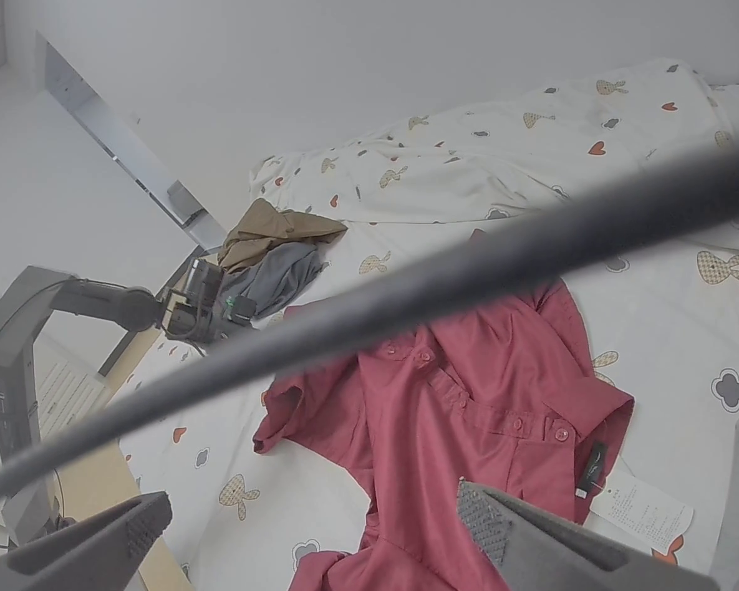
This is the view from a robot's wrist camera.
A string stretched from the spot at pixel column 226, row 586 to the spot at pixel column 54, row 346 would measure 2.78 meters.
The camera depth at the spot at pixel column 54, row 346 is 1.84 meters.
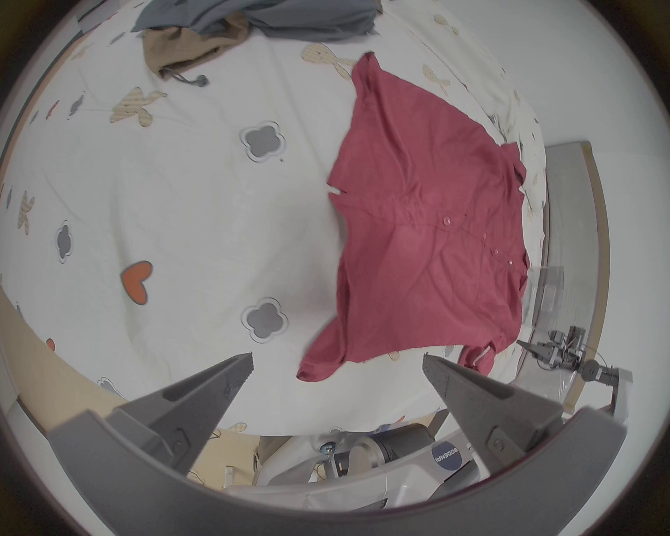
A string stretched from the spot at pixel column 252, row 312 to the spot at pixel column 284, row 280 would measure 0.05 meters.
The camera depth at the spot at pixel column 229, row 414 is 0.17 meters.
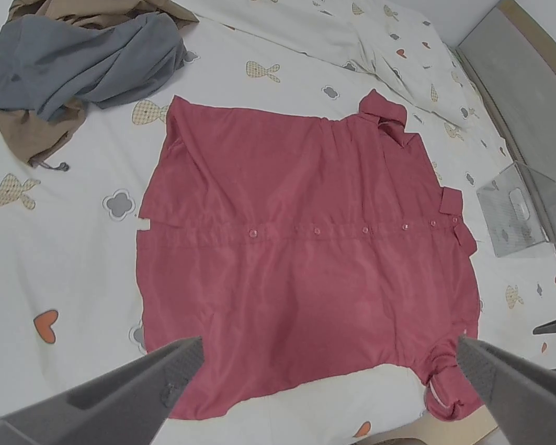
A string stretched from the spot at pixel column 345, row 121 to the spot at pixel column 483, row 79 would measure 1.05 meters.
The camera depth at the spot at pixel column 345, row 428 is 0.33 meters.
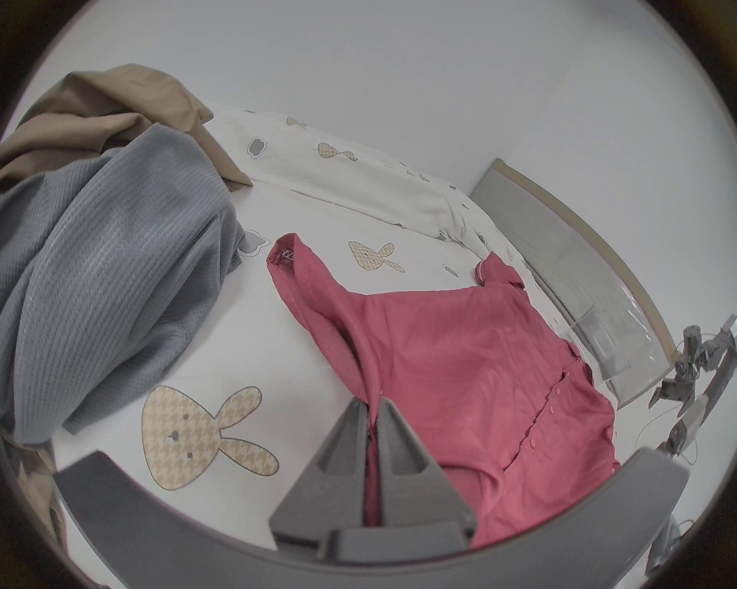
A string stretched from the spot at pixel column 540, row 384 to the spot at pixel column 248, row 130 would measure 0.70 meters.
The camera depth at the spot at pixel column 281, row 399 is 0.11 meters.
